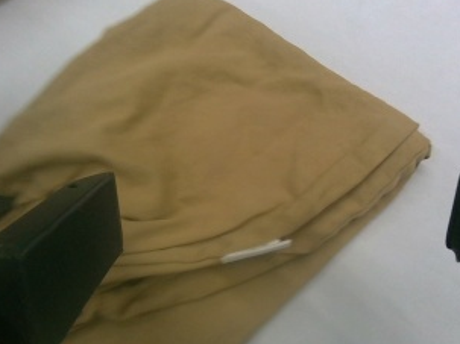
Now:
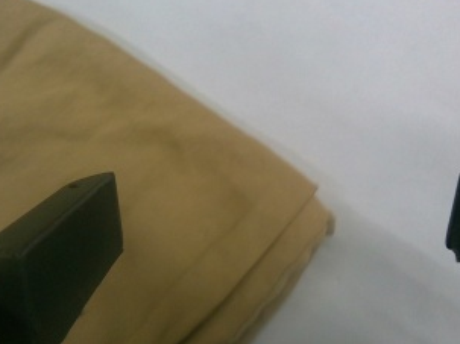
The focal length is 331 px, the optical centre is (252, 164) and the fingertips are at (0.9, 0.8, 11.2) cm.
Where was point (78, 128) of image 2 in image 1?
[247, 77]
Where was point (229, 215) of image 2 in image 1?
[358, 136]
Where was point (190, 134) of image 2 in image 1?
[328, 86]
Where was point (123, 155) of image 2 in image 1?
[279, 97]
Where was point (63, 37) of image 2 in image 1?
[236, 20]
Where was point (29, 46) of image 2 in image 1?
[216, 23]
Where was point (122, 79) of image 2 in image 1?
[276, 50]
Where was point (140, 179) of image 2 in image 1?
[292, 113]
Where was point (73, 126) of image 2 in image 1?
[244, 76]
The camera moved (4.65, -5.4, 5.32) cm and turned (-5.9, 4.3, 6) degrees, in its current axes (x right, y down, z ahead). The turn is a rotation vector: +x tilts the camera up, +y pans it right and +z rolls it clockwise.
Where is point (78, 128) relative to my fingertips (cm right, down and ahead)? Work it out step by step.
Match in image 1: (247, 77)
Lens distortion: small
Without the rotation = (247, 77) rotated by (5.9, -4.3, -6) degrees = (210, 41)
Disparity in x = 210 - 78 = 132 px
Pixels from centre = 210 - 252 = -42 px
Depth = (focal length × move right - pixels from centre × move ahead) / disparity = (331 × 4.65 - (-42) × 5.32) / 132 = (1539.15 - (-223.44)) / 132 = 1762.59 / 132 = 13.4 cm
Right of the camera = (x - centre x) × depth / focal length = (78 - 252) × 13.4 / 331 = -7.0 cm
Down from the camera = (y - centre y) × depth / focal length = (128 - 164) × 13.4 / 331 = -1.5 cm
From the fingertips = (right, down, depth) - fingertips = (-7.0, -1.5, 13.4) - (0.9, 0.8, 11.2) = (-7.9, -2.3, 2.2) cm
If I closed now, would that point be between the fingertips? no
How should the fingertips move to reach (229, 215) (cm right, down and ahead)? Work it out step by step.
Match in image 1: (358, 136)
Lens distortion: small
Without the rotation = (358, 136) rotated by (5.9, -4.3, -6) degrees = (327, 93)
Disparity in y = 93 - 215 = -122 px
Pixels from centre = 93 - 164 = -71 px
Depth = (focal length × move down - pixels from centre × move ahead) / disparity = (331 × (-5.4) - (-71) × 5.32) / (-122) = (-1787.4 - (-377.72)) / (-122) = -1409.68 / (-122) = 11.6 cm
Right of the camera = (x - centre x) × depth / focal length = (229 - 252) × 11.6 / 331 = -0.8 cm
Down from the camera = (y - centre y) × depth / focal length = (215 - 164) × 11.6 / 331 = 1.8 cm
From the fingertips = (right, down, depth) - fingertips = (-0.8, 1.8, 11.6) - (0.9, 0.8, 11.2) = (-1.7, 1.0, 0.4) cm
If I closed now, would that point be between the fingertips? maybe
